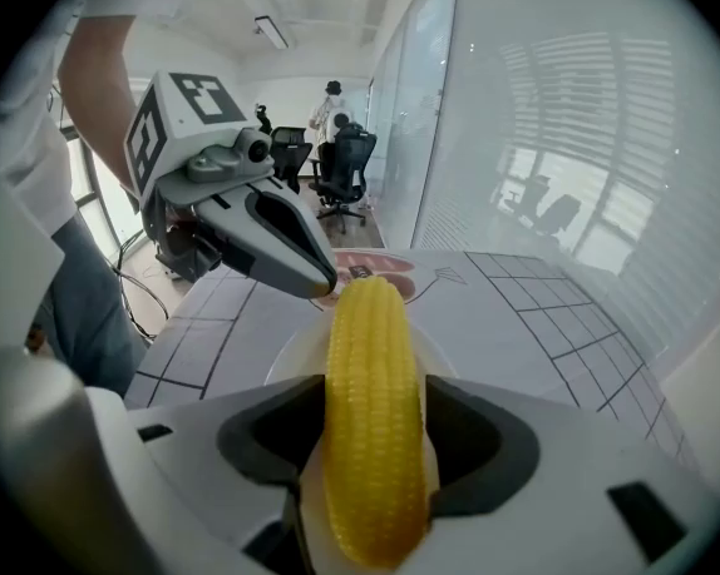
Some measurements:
(1) The surface at <420, 332> from the spot near <289, 361>, distance?
Solution: 10.3 cm
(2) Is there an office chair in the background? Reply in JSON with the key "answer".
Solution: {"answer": "yes"}
(3) When you look at this photo, can you tell me which of the two, the surface at <498, 312> or the surface at <213, 189>, is positioned farther away from the camera that took it?
Solution: the surface at <498, 312>
(4) The spot near <289, 361> and the surface at <486, 243>: which of them is farther from the lens?
Solution: the surface at <486, 243>
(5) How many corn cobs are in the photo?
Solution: There is one corn cob.
(6) Next: depth of the surface at <360, 181> minus depth of the surface at <237, 159>.
Solution: 169.0 cm
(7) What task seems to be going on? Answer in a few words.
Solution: Gripping a corn cob
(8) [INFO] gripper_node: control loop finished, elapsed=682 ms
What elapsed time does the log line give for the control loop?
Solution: The log line gives an elapsed time of 682 ms.
